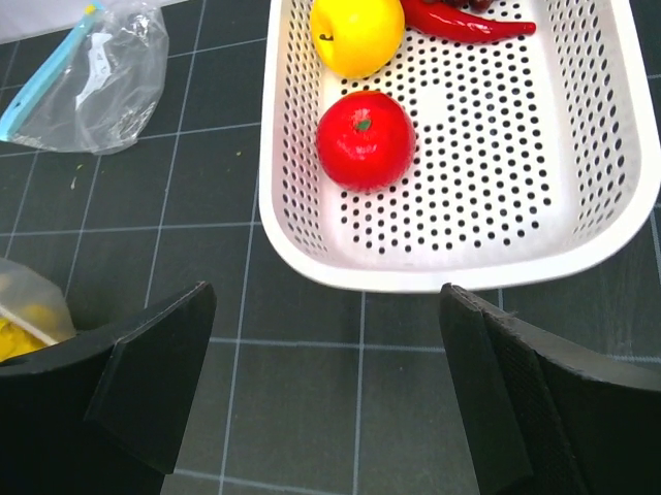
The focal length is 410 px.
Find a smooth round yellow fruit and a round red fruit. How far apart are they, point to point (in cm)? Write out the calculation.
Smooth round yellow fruit: at (356, 33), depth ~ 32.5 cm
Round red fruit: at (366, 133), depth ~ 28.7 cm
Offset across the image ~ 9.2 cm
Depth offset = 32.5 - 28.7 = 3.8 cm
Straight-line distance = sqrt(offset across the image**2 + depth offset**2) = sqrt(9.2**2 + 3.8**2) = 10.0 cm
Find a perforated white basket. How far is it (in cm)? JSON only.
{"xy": [533, 179], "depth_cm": 31.0}
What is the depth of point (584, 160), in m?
0.283
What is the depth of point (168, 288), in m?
0.384
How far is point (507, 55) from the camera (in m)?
0.346
